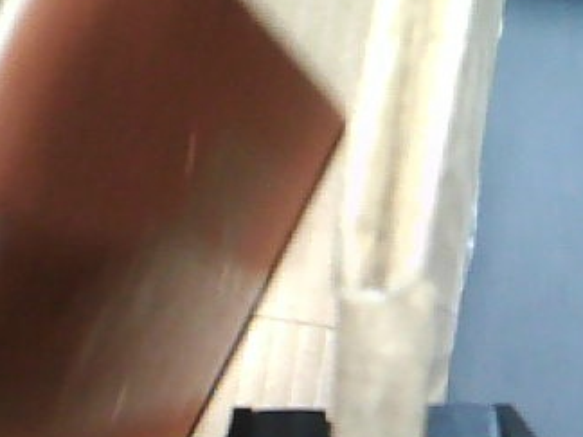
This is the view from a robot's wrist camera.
**Question:** What is the depth value of the point at (22, 51)?
A. 13.6 cm B. 6.8 cm
**Answer:** A. 13.6 cm

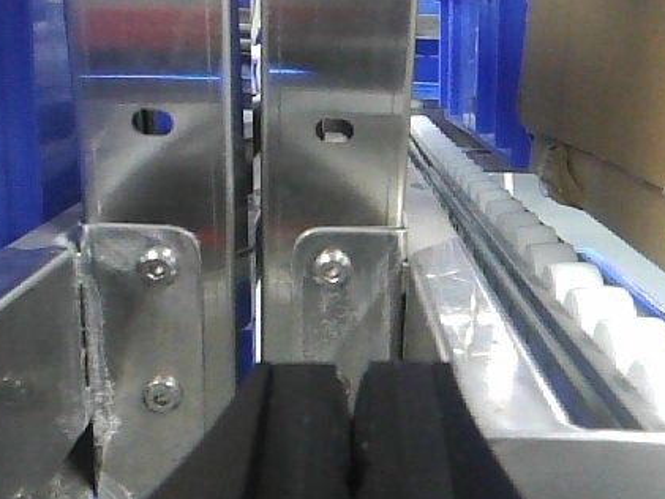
**Question:** What is the depth value of the point at (131, 483)?
A. 28.7 cm B. 56.2 cm
**Answer:** A. 28.7 cm

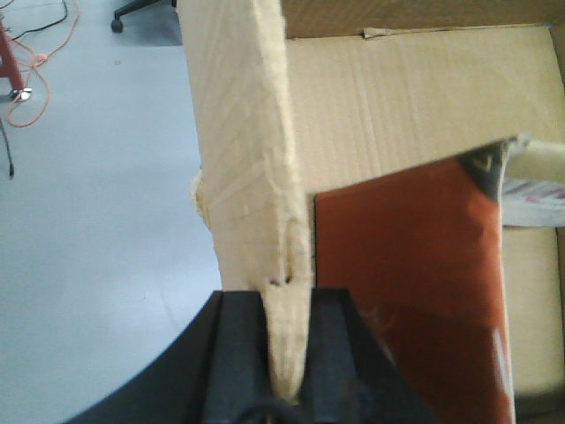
**Question:** What is the depth value of the reddish-brown sheet at (406, 291)?
A. 19.4 cm B. 11.4 cm
**Answer:** A. 19.4 cm

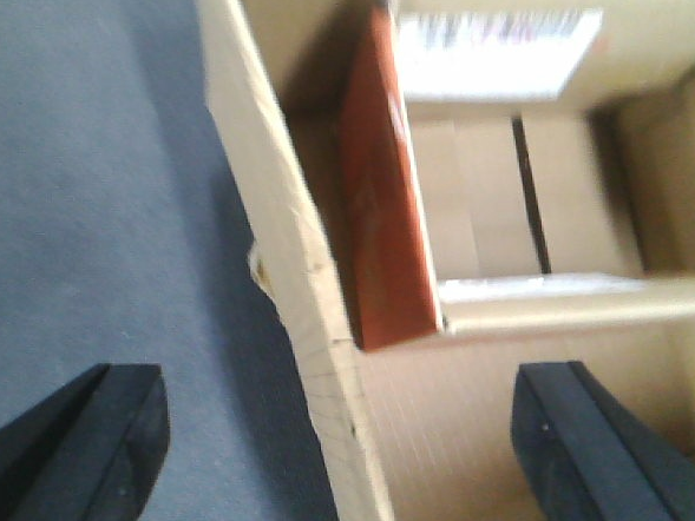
**Question:** What is the depth value of the white label at (493, 53)?
A. 60.6 cm B. 29.2 cm
**Answer:** B. 29.2 cm

